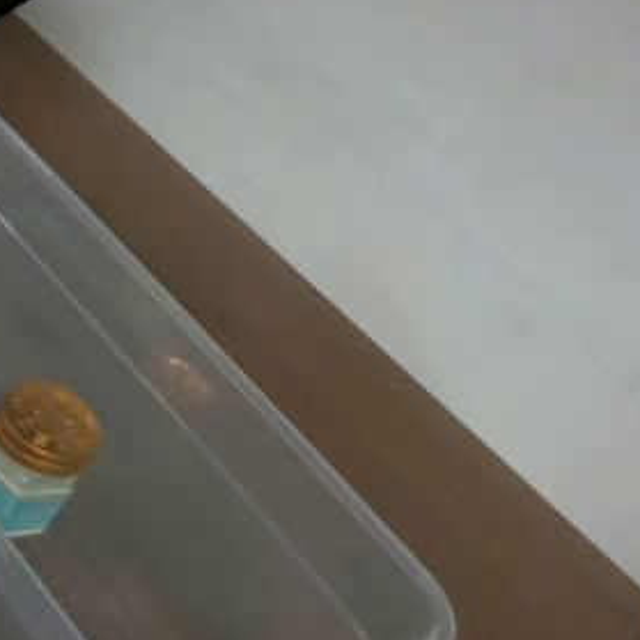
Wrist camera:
Measure the width of the shiny embossed gold lid from the image. Say it as you would aloud. Four centimetres
Measure how far the shiny embossed gold lid at x=44, y=420 and the container at x=212, y=586 are from each other. Say it as you would aloud. Ten centimetres
